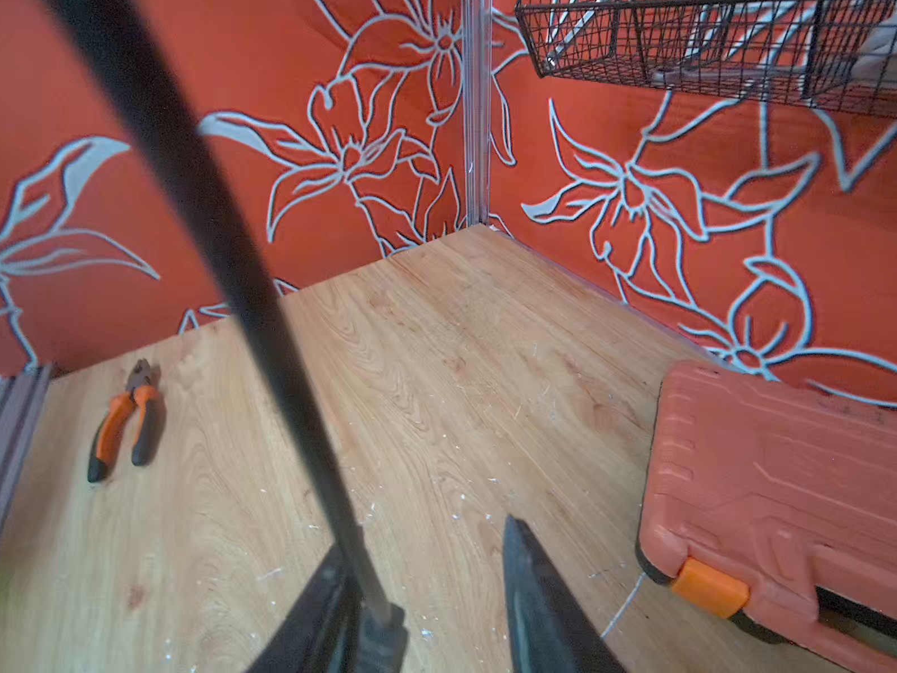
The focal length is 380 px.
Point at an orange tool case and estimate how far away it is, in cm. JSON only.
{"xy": [816, 502], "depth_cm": 23.1}
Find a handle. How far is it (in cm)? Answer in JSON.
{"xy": [149, 399], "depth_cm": 44.0}
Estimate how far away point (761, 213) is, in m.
0.367
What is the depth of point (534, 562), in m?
0.078
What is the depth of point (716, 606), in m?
0.218
